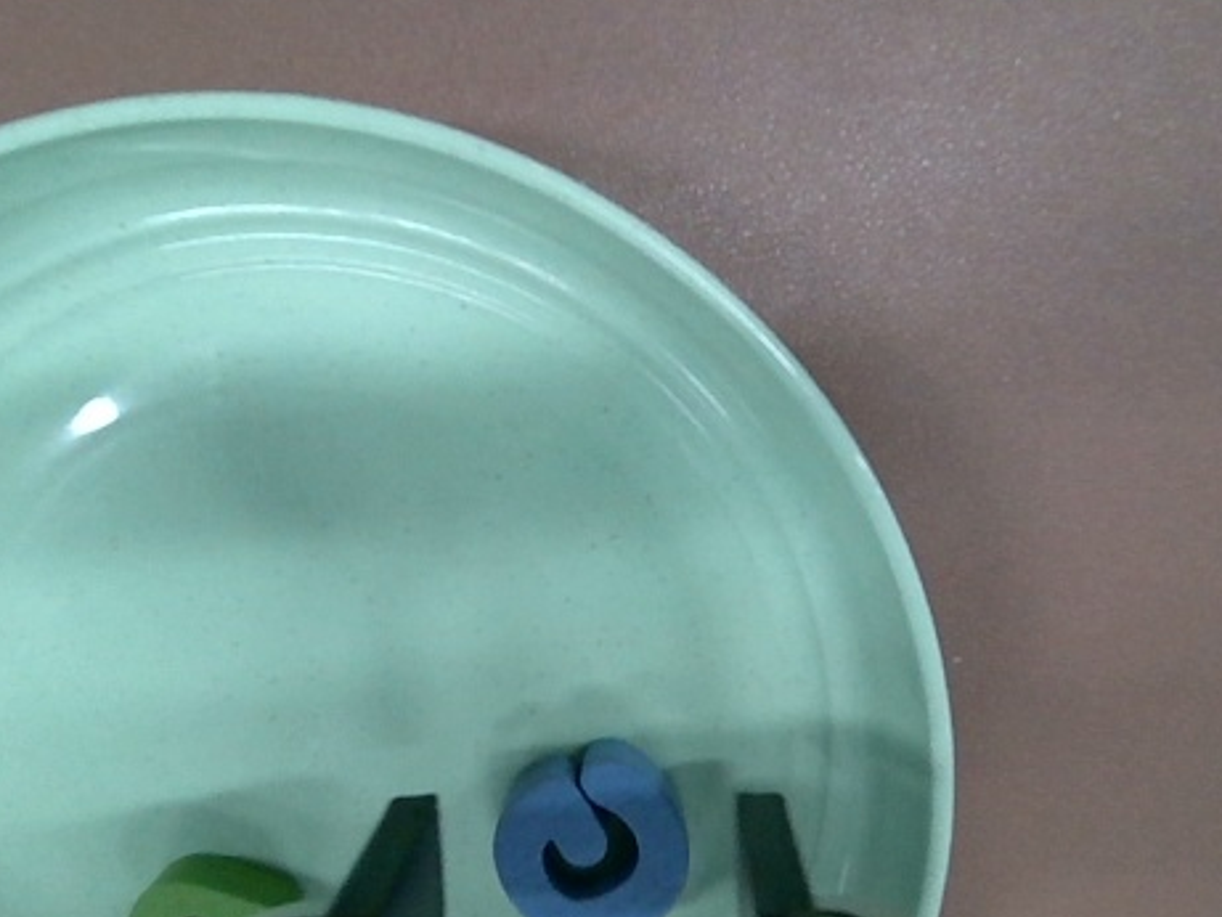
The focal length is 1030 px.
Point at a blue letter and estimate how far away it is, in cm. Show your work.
Position in the image: (587, 841)
Endpoints: (499, 877), (682, 816)
Apparent size = √((682 - 499)² + (877 - 816)²) = 193 px
Real size ≈ 3.1 cm
Depth = focal length × real size / apparent size = 1030 × 3.1 / 193 = 16.5 cm
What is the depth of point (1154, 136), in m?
0.154
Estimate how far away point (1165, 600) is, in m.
0.166
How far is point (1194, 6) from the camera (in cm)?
15.1
